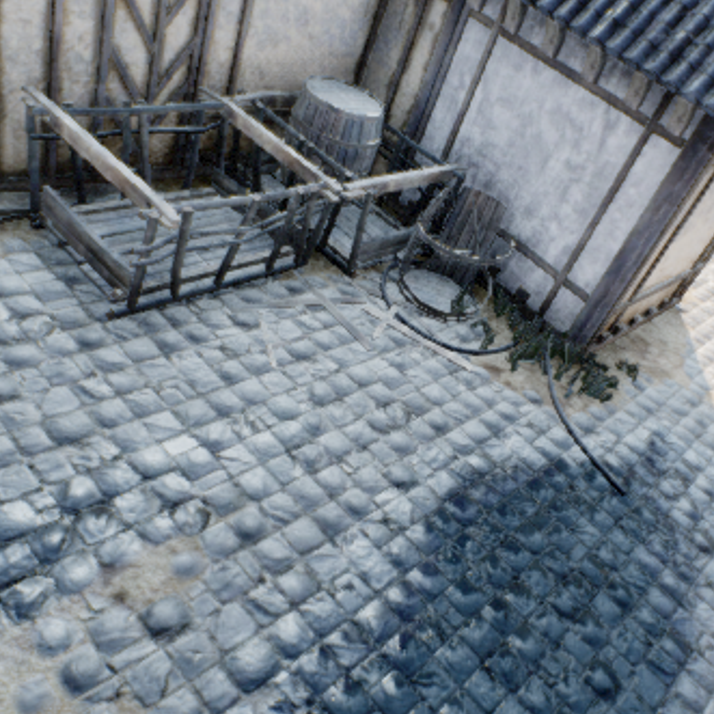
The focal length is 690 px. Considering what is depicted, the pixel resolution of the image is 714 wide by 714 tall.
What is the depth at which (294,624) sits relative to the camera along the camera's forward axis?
4.19m

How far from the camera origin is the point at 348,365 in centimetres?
616

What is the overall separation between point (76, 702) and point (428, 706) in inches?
74.0

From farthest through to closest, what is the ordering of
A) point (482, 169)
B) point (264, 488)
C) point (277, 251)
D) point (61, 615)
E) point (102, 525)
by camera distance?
point (482, 169)
point (277, 251)
point (264, 488)
point (102, 525)
point (61, 615)

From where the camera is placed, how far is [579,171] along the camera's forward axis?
6832mm

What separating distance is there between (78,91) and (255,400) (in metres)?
3.21

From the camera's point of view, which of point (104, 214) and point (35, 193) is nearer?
point (35, 193)

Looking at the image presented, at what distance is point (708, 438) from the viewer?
702 cm

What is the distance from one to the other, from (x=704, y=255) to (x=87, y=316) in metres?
7.21

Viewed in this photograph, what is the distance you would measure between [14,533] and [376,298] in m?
3.97

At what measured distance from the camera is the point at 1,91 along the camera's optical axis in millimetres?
5944

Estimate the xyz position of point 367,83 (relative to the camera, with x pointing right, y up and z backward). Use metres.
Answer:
(0.18, 3.34, -8.49)

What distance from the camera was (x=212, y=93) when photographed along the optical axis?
6.91 meters

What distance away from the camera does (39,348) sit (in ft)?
17.3

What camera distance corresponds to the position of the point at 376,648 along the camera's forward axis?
166 inches

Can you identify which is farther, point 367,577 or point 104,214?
point 104,214

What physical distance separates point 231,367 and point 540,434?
9.23 ft

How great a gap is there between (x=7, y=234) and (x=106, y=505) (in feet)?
9.48

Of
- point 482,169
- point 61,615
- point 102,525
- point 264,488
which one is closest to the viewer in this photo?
point 61,615

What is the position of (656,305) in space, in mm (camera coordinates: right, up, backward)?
(3940, 669, -8603)

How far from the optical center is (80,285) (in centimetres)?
591

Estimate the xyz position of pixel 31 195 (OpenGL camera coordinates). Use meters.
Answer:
(-2.66, 1.34, -6.12)

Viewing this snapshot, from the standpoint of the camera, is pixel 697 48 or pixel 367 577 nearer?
pixel 367 577
